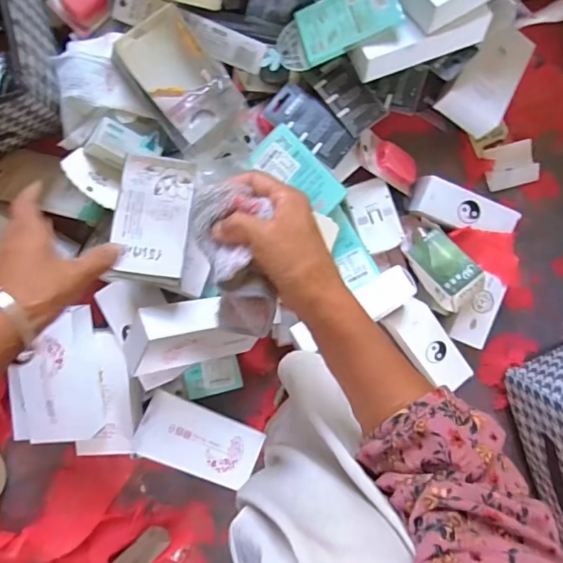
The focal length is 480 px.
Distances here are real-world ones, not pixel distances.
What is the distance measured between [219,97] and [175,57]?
6.2cm

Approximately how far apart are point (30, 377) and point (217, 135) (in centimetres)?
34.6

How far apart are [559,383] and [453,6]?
1.475 ft

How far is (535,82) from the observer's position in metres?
0.652

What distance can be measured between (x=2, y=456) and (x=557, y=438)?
2.222 ft

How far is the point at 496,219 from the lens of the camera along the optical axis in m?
0.616

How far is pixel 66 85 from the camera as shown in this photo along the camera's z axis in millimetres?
490

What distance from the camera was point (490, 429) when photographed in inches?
13.27

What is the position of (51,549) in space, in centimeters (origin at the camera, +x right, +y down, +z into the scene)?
(-29.2, 33.8, 62.3)

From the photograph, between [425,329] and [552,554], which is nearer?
[552,554]

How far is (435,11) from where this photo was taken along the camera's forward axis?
0.476 metres

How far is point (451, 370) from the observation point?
626 mm

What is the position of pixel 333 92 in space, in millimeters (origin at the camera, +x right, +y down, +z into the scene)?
(60, -220, 545)

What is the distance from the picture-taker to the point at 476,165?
66.2 cm

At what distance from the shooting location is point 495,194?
662mm

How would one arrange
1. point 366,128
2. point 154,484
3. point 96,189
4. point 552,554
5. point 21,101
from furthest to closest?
1. point 154,484
2. point 366,128
3. point 96,189
4. point 21,101
5. point 552,554

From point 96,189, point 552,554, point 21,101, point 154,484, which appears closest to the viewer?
point 552,554

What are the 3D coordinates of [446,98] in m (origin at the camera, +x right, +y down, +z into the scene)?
(0.204, -0.226, 0.581)

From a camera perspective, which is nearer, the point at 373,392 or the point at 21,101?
the point at 373,392

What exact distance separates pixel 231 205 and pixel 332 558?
0.229 m

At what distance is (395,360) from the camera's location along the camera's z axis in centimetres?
34.3

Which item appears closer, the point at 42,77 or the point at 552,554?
the point at 552,554

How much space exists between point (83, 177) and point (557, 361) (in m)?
0.631
